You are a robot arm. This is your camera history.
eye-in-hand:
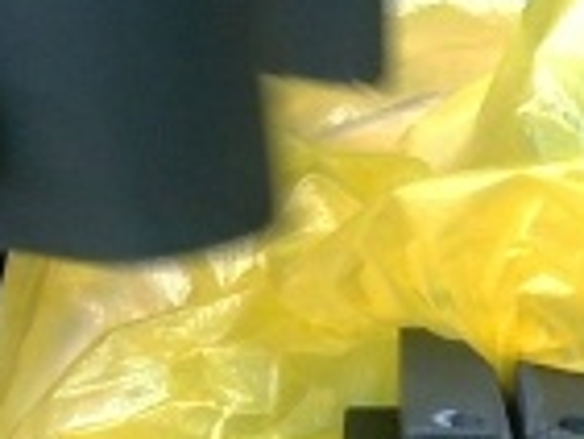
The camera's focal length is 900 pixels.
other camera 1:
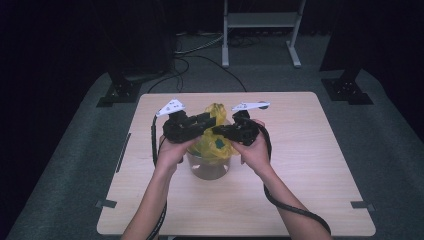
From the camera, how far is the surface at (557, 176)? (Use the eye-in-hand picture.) roughly 3.2 in
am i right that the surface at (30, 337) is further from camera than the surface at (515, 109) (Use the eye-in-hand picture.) yes
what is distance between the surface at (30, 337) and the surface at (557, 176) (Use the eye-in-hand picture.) roughly 3.5 in
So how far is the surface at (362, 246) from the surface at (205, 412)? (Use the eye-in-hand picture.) roughly 1.1 in
